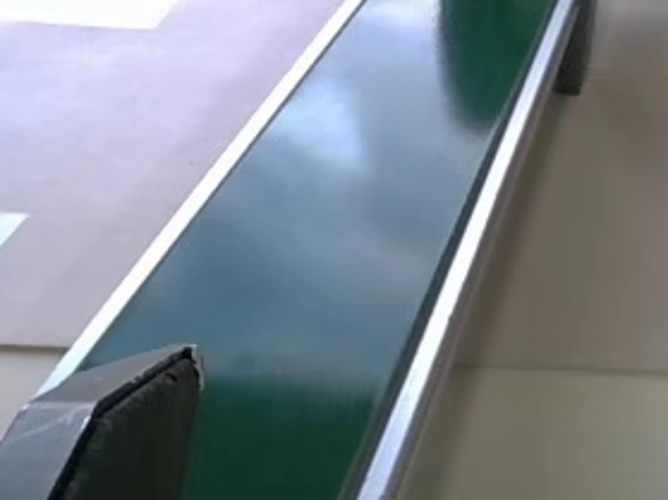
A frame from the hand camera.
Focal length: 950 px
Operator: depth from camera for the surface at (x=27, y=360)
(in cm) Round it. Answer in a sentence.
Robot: The surface at (x=27, y=360) lies at roughly 34 cm from the camera.
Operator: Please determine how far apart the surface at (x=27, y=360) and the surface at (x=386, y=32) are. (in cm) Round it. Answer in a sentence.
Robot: The straight-line distance between the surface at (x=27, y=360) and the surface at (x=386, y=32) is 19 cm.
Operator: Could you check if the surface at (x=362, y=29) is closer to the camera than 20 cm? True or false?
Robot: False
